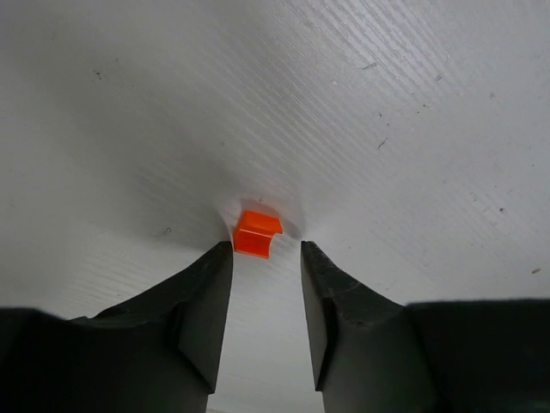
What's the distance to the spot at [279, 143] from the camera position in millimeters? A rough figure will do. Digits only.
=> 126
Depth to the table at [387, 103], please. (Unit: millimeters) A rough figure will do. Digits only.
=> 125
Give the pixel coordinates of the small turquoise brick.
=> Not visible
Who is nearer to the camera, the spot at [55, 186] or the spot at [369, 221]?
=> spot at [55, 186]
